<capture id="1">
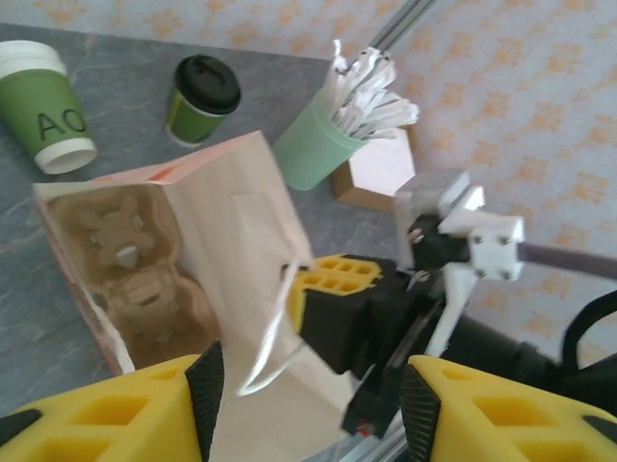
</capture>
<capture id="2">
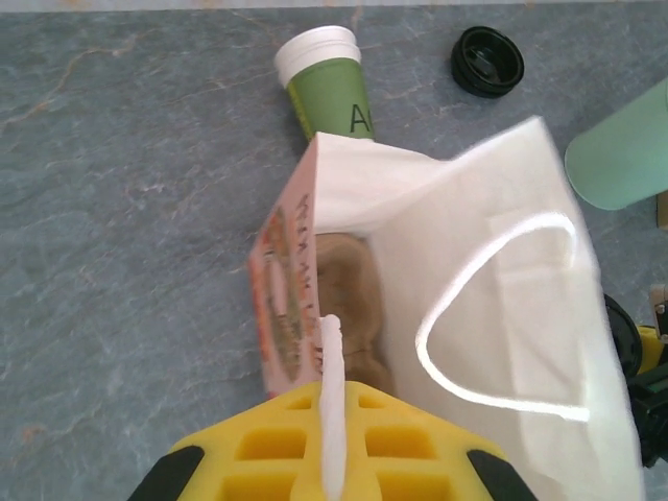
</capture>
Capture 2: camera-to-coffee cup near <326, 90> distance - 40 centimetres
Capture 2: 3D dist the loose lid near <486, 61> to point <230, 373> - 47 centimetres
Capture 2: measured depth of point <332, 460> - 6 centimetres
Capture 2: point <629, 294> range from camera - 48 centimetres
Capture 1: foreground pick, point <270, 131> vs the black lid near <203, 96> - The black lid near <203, 96>
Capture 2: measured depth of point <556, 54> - 55 centimetres
